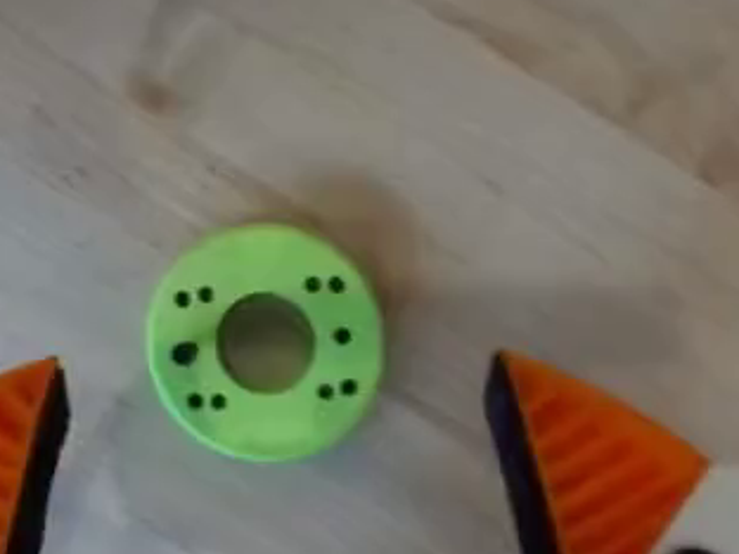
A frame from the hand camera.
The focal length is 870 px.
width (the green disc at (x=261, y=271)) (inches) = 3.4
